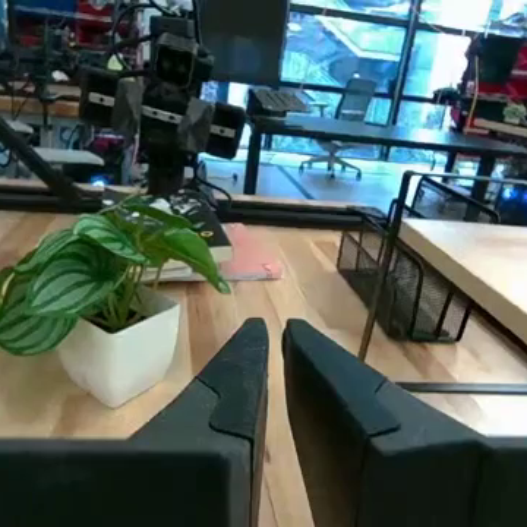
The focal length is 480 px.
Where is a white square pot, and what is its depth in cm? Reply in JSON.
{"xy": [117, 363], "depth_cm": 32.6}
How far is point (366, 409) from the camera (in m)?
0.07
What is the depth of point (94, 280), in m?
0.29
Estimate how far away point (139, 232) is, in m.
0.34
